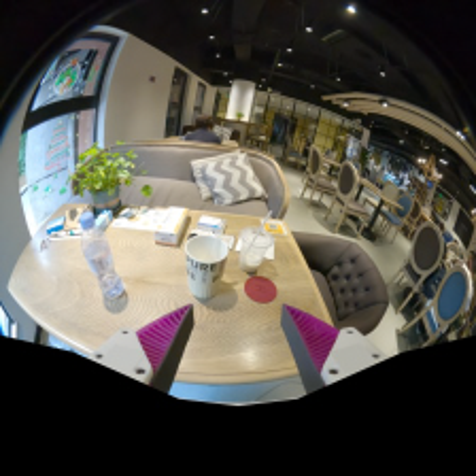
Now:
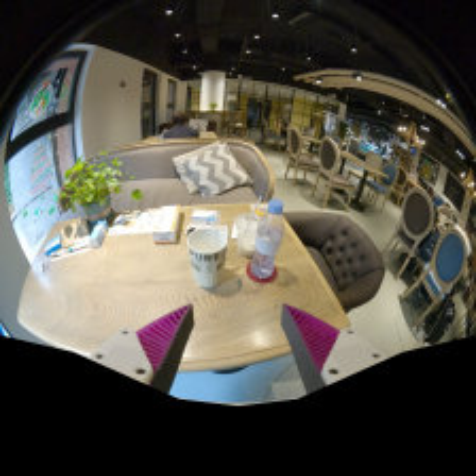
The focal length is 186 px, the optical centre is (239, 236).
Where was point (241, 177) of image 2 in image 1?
[256, 190]
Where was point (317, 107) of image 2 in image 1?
[341, 130]
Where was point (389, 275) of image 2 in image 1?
[391, 309]
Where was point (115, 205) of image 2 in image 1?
[126, 197]
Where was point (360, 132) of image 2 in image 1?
[380, 161]
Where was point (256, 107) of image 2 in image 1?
[281, 123]
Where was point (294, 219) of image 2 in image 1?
[303, 241]
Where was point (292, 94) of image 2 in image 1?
[318, 114]
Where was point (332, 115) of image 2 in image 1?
[355, 140]
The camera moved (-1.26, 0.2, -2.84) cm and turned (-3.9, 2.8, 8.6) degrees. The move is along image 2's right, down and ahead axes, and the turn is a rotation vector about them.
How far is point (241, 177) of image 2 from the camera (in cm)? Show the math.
Match in image 1: (256, 190)
Lens distortion: small
With the camera's turn undone = (256, 190) rotated by (3.9, -2.8, -8.6) degrees = (239, 175)
Shift in x = 239 − 241 = -2 px, too small to triangulate
Depth by eye ≈ 137.3 cm
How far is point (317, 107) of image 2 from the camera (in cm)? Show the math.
Match in image 1: (341, 130)
Lens distortion: too large to triangulate
Depth by eye ≈ 500.1 cm
